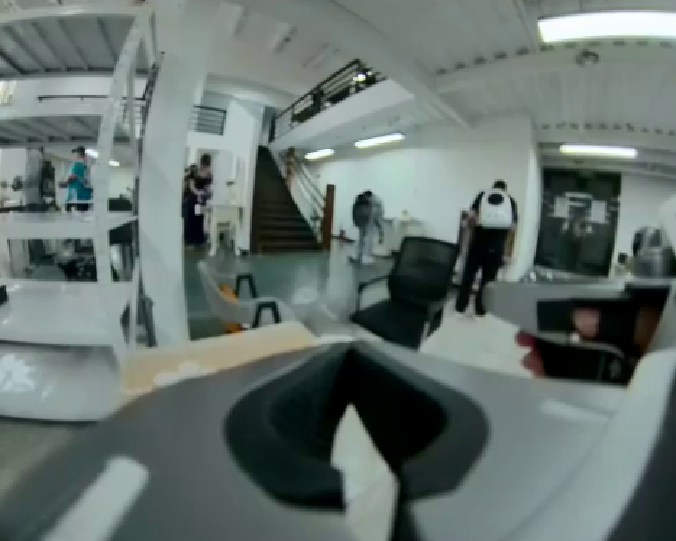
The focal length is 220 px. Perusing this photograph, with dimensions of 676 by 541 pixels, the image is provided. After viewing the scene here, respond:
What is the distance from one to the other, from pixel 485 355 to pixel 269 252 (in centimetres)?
312.7

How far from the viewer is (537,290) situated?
0.337 feet

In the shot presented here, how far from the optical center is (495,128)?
2330 mm

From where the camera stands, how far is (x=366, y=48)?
51.25 inches

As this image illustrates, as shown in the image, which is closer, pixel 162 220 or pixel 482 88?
pixel 162 220

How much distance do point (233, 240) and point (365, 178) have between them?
9.953 feet

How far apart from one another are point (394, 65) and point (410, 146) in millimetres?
2224

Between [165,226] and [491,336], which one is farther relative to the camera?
[491,336]

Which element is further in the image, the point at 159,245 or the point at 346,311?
the point at 346,311

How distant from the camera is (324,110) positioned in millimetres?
3460

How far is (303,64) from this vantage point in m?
4.953

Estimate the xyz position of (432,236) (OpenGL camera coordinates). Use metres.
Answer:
(1.593, 0.549, -3.464)

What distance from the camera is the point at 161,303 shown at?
1070 millimetres

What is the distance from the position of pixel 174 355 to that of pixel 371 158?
4.759m

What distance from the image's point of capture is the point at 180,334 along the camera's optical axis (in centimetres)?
119.5

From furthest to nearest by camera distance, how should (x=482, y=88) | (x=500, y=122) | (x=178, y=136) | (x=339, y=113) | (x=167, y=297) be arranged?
(x=339, y=113) > (x=500, y=122) > (x=482, y=88) > (x=167, y=297) > (x=178, y=136)

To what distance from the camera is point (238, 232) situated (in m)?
3.023

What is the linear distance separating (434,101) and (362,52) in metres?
1.210

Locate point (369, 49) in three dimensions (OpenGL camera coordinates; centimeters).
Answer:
(26.7, 192.2, -132.0)

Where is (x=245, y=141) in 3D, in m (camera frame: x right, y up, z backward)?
(-1.431, 1.915, -2.797)

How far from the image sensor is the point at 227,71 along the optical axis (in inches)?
159.10

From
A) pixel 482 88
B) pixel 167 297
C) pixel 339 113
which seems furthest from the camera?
pixel 339 113

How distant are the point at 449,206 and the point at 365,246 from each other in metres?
1.522
